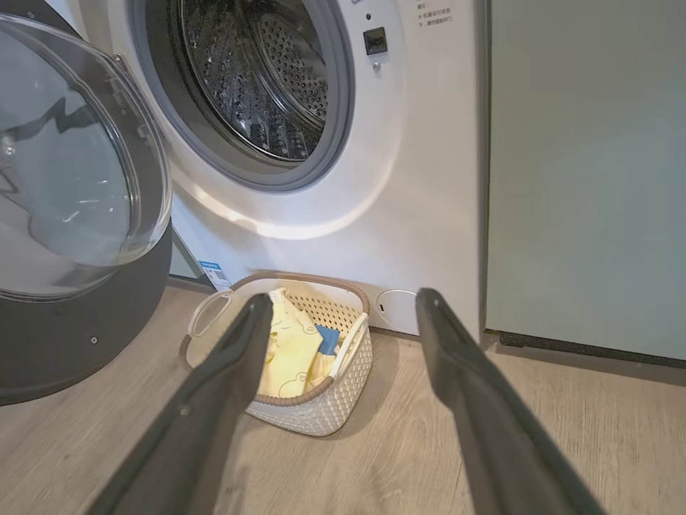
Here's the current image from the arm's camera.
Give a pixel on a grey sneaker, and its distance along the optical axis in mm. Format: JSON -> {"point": null, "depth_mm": null}
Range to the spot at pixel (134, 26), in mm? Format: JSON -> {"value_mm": 440}
